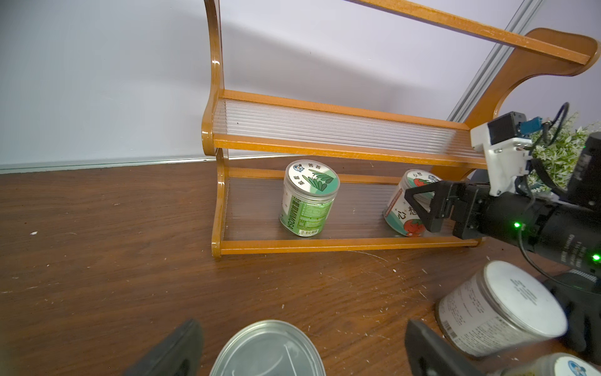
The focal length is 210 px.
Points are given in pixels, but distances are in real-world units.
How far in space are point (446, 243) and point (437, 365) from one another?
0.393 meters

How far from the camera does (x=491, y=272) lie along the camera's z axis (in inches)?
10.14

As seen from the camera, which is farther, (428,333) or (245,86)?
(245,86)

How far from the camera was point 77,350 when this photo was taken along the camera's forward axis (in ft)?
0.715

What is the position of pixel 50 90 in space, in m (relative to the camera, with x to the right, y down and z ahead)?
(-0.392, -0.166, 0.333)

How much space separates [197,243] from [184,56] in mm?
299

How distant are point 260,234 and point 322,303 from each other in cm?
13.7

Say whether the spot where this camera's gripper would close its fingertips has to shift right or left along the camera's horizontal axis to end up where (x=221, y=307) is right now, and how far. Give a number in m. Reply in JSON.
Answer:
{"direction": "left", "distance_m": 0.101}

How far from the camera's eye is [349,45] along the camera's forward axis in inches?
17.45

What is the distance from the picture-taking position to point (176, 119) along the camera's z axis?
0.424 m

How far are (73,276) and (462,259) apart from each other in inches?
24.06

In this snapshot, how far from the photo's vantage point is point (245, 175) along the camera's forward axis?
1.390 feet

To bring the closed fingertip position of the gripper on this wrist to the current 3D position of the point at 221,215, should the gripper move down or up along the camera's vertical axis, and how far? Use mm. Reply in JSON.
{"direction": "up", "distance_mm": 32}

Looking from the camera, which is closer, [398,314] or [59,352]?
[59,352]

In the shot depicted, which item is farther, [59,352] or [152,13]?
[152,13]

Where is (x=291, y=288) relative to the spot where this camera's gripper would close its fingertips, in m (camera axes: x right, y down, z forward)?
(-0.012, 0.064, 0.209)

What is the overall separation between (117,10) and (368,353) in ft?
1.833

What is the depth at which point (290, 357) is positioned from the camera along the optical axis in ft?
0.476

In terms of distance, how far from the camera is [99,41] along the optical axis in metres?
0.318

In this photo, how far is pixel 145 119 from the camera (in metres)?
0.405

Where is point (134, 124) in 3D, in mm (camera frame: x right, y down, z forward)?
(-317, -140, 403)

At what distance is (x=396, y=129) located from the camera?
0.363m

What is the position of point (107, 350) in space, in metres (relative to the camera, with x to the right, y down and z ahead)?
(-0.203, 0.144, 0.222)

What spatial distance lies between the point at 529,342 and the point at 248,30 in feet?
1.850

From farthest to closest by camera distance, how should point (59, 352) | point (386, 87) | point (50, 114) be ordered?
1. point (386, 87)
2. point (50, 114)
3. point (59, 352)

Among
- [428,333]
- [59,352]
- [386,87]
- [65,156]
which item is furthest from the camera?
[386,87]

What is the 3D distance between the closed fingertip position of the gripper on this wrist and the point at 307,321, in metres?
0.206
